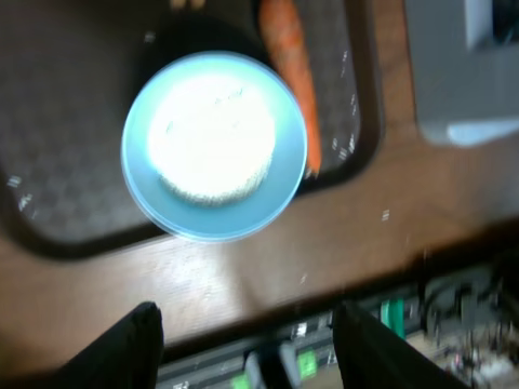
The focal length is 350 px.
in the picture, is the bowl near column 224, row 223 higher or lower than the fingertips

higher

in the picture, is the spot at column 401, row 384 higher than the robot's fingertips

no

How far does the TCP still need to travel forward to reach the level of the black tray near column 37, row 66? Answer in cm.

17.7

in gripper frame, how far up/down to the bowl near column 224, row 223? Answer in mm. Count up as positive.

-59

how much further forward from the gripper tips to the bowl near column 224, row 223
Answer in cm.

15.0

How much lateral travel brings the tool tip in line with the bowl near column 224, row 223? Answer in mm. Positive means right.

-15

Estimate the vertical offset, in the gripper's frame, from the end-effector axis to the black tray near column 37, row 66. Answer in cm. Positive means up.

4.7

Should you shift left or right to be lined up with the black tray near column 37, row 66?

left

